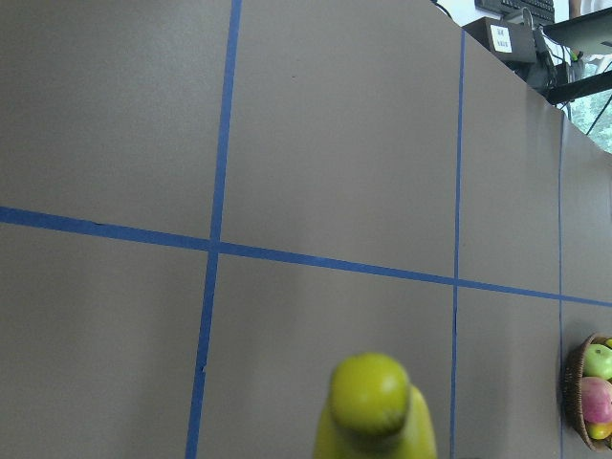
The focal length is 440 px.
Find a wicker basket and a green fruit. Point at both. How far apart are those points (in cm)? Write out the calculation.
Wicker basket: pixel (575, 363), depth: about 86.7 cm
Green fruit: pixel (598, 356), depth: about 88.9 cm
Offset in the image plane: about 6.1 cm
Depth offset = 88.9 - 86.7 = 2.2 cm
Total distance = sqrt(offset in the image plane^2 + depth offset^2) = sqrt(6.1^2 + 2.2^2) = 6.5 cm
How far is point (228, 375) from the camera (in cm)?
38.3
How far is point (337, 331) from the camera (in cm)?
47.4
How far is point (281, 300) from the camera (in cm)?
42.6
